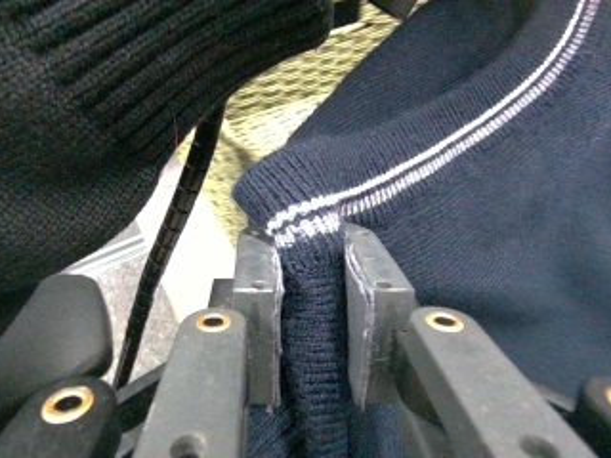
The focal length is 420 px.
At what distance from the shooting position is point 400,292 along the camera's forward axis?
75 mm

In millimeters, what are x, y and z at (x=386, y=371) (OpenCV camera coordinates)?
(15, 27, 80)

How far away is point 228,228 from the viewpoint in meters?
0.320

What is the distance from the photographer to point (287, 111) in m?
0.461

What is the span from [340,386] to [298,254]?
3.0 cm

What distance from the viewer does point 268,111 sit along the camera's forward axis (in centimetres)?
45.3

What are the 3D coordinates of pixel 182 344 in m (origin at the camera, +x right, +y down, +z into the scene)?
(-0.019, 0.018, 0.063)

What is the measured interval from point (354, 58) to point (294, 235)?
426mm

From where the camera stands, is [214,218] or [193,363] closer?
[193,363]

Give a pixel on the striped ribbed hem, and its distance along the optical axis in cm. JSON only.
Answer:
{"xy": [310, 231], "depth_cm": 9.4}

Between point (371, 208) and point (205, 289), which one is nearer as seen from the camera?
point (371, 208)

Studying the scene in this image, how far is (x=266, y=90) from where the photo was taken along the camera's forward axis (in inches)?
17.32

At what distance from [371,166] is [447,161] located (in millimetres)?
22

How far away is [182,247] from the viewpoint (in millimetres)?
317

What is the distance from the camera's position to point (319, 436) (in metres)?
0.089

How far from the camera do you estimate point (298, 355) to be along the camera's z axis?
9.0 cm

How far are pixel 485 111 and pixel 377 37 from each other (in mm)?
388

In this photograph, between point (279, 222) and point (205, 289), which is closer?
point (279, 222)
